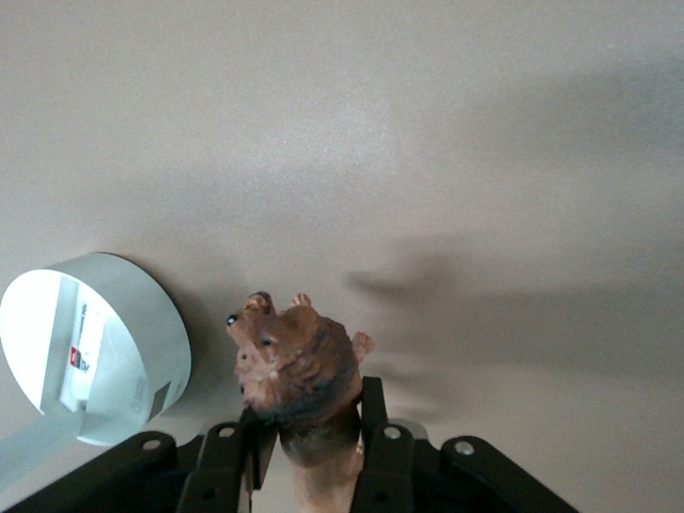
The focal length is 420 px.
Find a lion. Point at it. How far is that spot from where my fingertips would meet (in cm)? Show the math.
Where the fingertips would meet: at (319, 417), depth ~ 16.4 cm
Lion: at (300, 374), depth ~ 11.3 cm
Ahead = object depth - fingertip depth = 11.3 - 16.4 = -5.1 cm
Right of the fingertips ~ -0.2 cm
Down from the fingertips ~ -3.1 cm
Straight-line distance = sqrt(ahead**2 + right**2 + down**2) = sqrt((-5.1)**2 + (-0.2)**2 + (-3.1)**2) = 6.0 cm
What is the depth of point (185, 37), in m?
0.20
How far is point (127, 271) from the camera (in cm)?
24.7
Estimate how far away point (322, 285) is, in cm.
21.8
